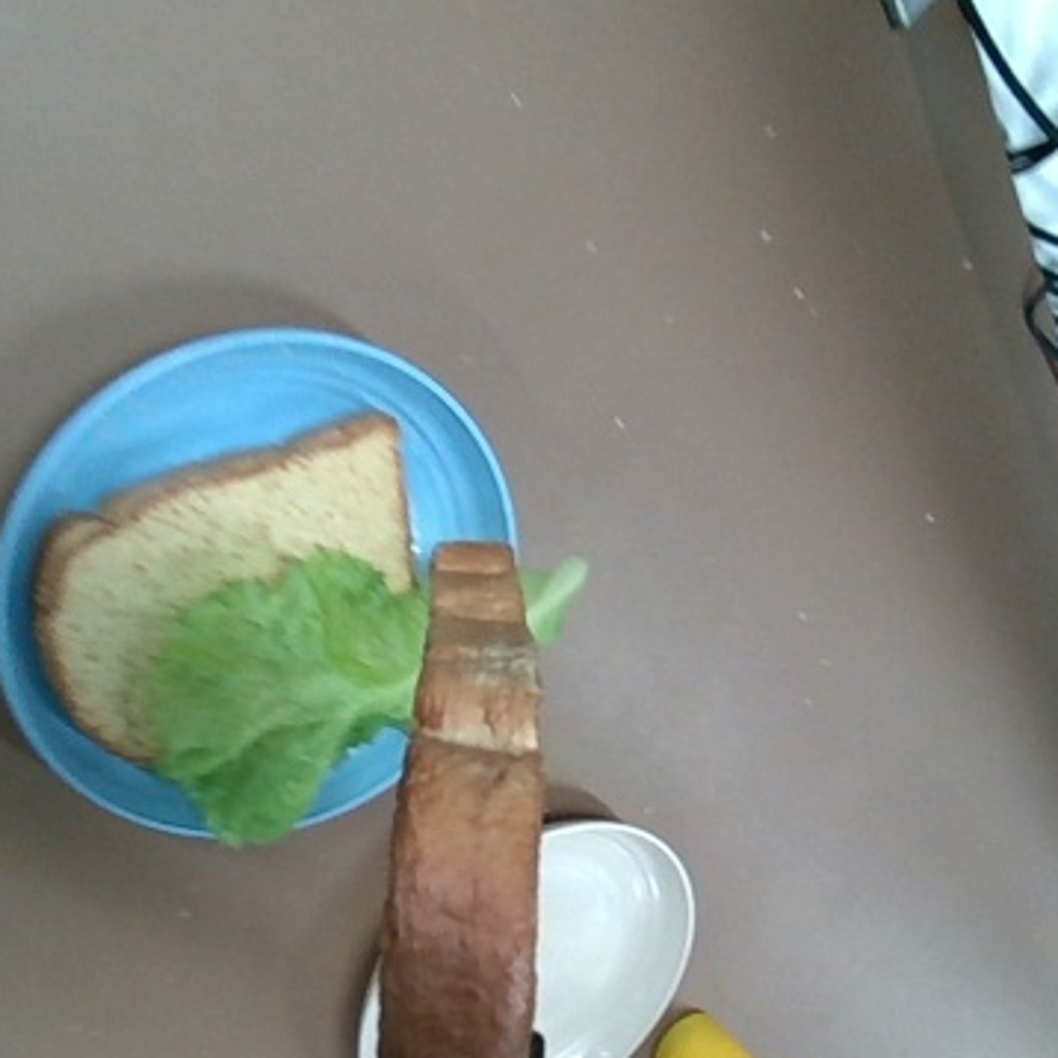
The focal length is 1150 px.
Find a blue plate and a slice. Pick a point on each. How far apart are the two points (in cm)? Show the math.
Blue plate: pixel (252, 388), depth ~ 40.5 cm
Slice: pixel (202, 527), depth ~ 39.8 cm
Offset in the image plane ~ 5.3 cm
Depth offset = 40.5 - 39.8 = 0.7 cm
Distance = sqrt(offset in the image plane**2 + depth offset**2) = sqrt(5.3**2 + 0.7**2) = 5.3 cm
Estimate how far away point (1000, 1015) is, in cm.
97.9
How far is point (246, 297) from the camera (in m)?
0.40
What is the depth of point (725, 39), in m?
0.45
